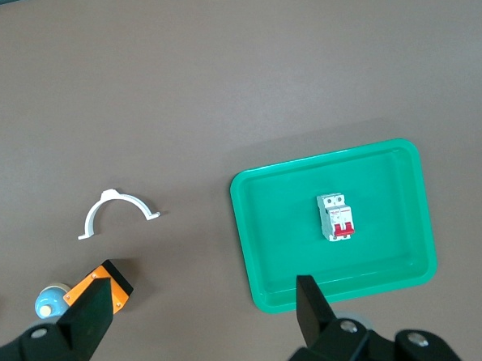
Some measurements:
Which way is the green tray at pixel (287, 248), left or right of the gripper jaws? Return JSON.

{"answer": "right"}

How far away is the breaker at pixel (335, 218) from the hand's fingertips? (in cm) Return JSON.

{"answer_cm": 39.9}

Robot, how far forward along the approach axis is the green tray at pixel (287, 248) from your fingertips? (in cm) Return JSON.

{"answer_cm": 40.2}

